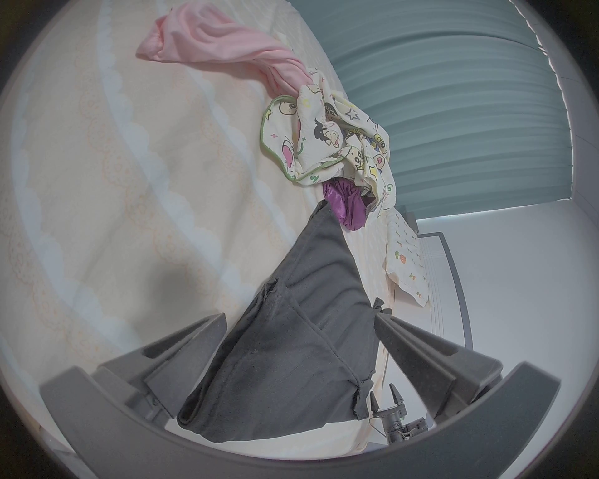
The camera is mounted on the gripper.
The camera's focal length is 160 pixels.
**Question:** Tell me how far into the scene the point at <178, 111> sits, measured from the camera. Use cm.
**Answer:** 8.3

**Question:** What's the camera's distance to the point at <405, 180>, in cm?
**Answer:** 129.7

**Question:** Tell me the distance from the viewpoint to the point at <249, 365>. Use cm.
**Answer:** 10.5

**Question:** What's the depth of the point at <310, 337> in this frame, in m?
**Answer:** 0.177

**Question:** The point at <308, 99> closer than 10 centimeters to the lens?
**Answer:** no

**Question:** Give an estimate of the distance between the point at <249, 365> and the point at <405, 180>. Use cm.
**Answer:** 171.4

